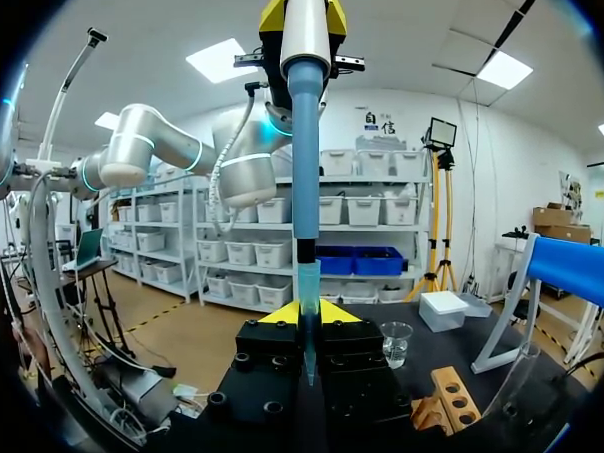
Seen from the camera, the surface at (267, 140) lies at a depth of 35.0 centimeters.
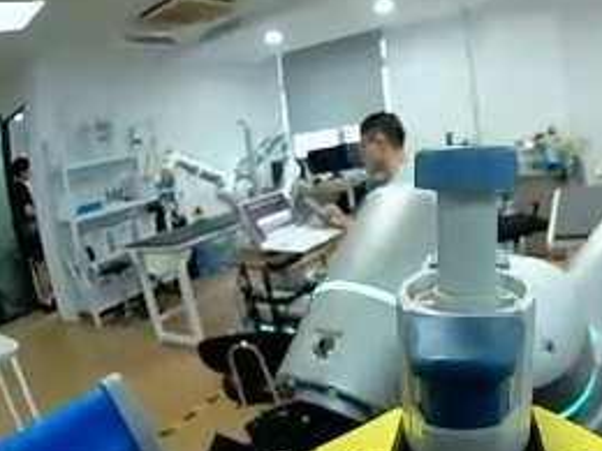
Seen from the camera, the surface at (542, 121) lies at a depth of 459.4 centimeters.
